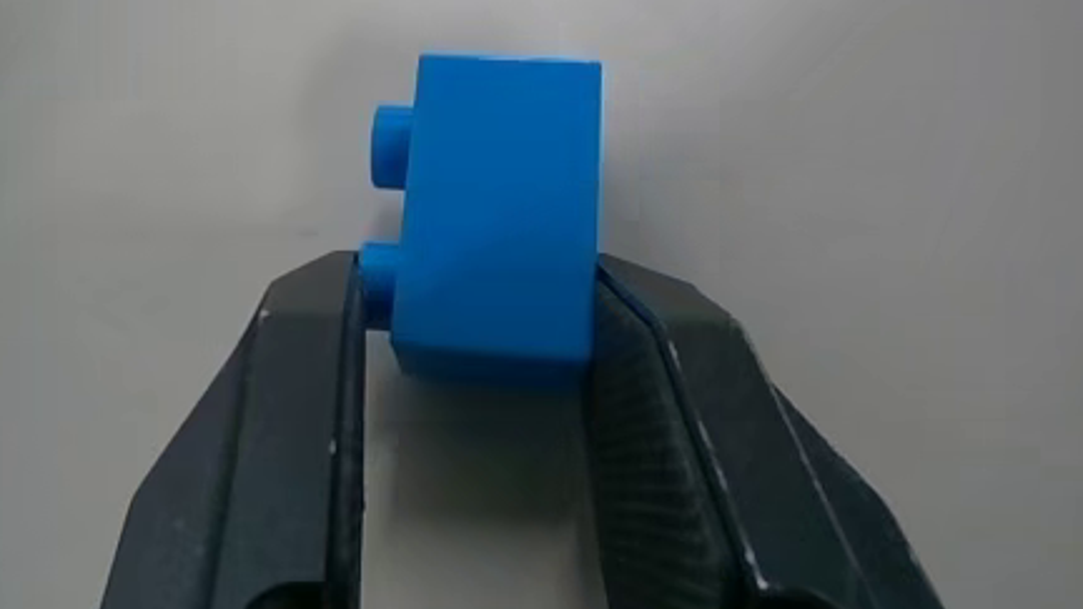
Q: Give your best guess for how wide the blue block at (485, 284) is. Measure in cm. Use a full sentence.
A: The width of the blue block at (485, 284) is 1.7 cm.
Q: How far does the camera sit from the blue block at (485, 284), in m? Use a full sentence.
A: The camera is separated from the blue block at (485, 284) by 0.085 m.
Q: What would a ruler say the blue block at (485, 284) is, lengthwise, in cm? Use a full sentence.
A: In the real world, the longest dimension of the blue block at (485, 284) is about 3.0 cm.
